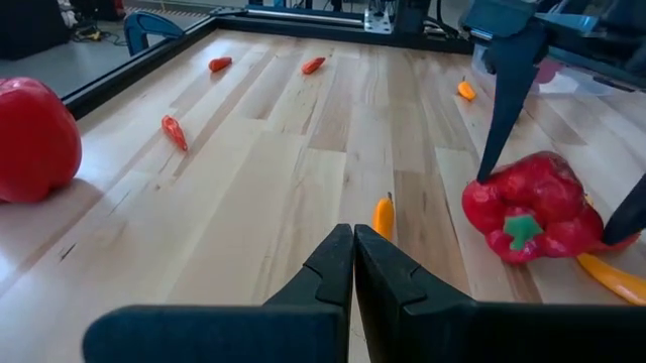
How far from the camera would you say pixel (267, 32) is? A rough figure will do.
62 centimeters
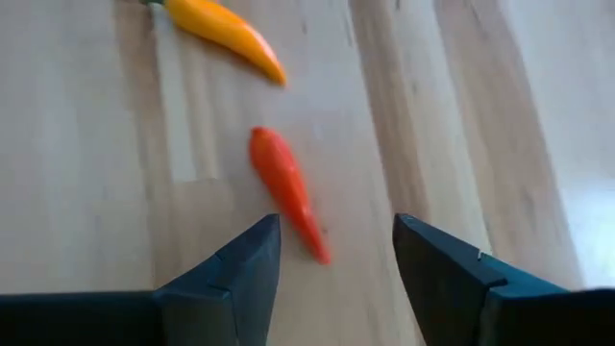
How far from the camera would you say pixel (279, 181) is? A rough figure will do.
12 centimeters
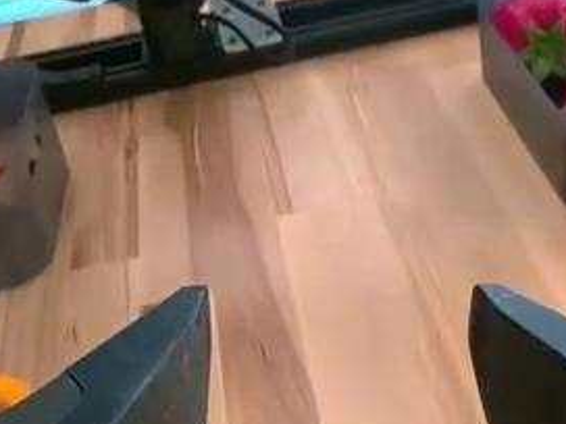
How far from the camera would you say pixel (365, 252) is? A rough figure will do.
39 centimeters
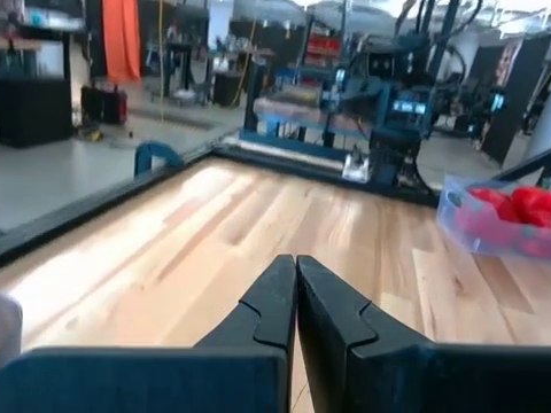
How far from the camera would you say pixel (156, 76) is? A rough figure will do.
519 centimeters
